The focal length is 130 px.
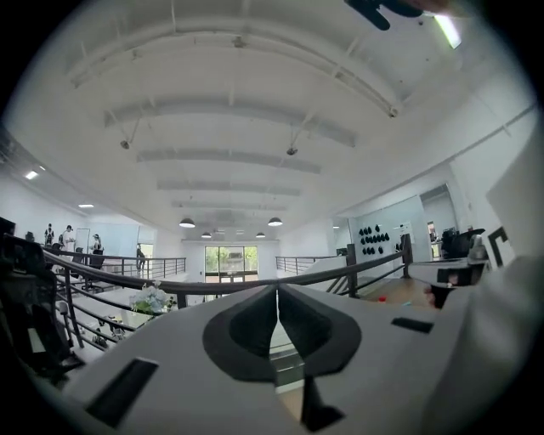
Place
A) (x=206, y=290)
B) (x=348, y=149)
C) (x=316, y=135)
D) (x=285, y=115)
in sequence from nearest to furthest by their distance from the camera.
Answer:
1. (x=206, y=290)
2. (x=285, y=115)
3. (x=316, y=135)
4. (x=348, y=149)

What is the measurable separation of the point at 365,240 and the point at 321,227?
1.778m

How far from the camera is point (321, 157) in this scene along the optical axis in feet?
11.020

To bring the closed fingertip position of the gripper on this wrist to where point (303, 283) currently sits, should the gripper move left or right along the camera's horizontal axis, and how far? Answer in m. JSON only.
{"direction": "right", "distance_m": 0.212}

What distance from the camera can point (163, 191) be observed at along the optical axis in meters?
3.951

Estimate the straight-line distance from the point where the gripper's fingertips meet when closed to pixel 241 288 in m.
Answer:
0.805

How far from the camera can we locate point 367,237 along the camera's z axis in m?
4.065

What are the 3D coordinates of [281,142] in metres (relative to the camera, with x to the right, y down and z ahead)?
(0.180, -1.900, 2.875)

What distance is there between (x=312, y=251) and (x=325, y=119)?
170.82 inches

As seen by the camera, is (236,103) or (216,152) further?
(216,152)

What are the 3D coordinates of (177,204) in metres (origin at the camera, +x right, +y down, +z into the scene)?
(-4.212, -0.651, 4.765)

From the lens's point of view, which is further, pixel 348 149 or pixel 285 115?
pixel 348 149

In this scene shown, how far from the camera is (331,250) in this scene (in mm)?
4066

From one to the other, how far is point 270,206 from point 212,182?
276.7cm

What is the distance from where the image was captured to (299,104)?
1.880m

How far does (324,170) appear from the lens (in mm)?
3943

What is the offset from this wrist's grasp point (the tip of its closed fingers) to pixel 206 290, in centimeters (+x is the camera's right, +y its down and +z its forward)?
(-43.5, 39.1, 57.7)

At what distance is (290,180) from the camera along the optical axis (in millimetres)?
4414

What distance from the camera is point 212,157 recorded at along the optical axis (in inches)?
118.94

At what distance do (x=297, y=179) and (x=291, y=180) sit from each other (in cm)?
24.2

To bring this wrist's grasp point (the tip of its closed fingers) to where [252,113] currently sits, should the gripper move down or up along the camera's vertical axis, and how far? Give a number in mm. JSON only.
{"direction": "up", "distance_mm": 1990}

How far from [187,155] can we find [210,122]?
124.0 centimetres

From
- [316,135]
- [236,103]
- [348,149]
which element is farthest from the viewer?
[348,149]

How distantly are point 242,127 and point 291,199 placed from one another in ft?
11.849

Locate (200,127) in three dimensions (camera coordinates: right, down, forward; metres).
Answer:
(-1.601, -1.978, 2.190)

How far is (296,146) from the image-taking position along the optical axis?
2969mm

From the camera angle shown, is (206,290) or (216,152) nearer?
(206,290)
